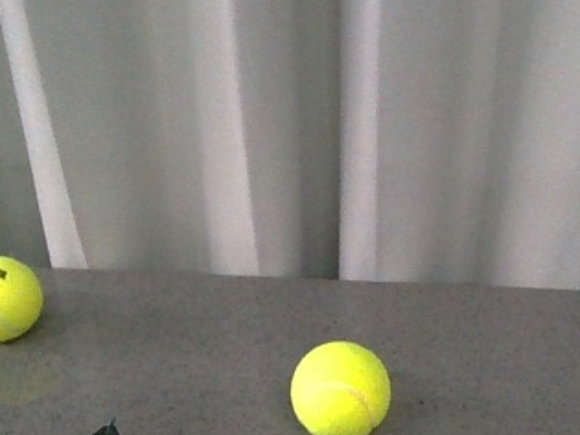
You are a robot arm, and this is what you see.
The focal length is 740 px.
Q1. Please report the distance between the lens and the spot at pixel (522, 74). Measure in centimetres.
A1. Looks like 62 centimetres.

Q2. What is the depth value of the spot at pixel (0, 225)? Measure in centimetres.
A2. I'd say 76 centimetres.

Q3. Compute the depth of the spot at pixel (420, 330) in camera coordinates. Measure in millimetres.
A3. It's about 623 millimetres away.

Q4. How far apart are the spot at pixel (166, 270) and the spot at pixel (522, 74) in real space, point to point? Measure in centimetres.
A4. Just about 39 centimetres.

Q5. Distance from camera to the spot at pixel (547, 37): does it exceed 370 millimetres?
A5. Yes

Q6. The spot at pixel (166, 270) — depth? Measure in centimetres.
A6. Approximately 76 centimetres.

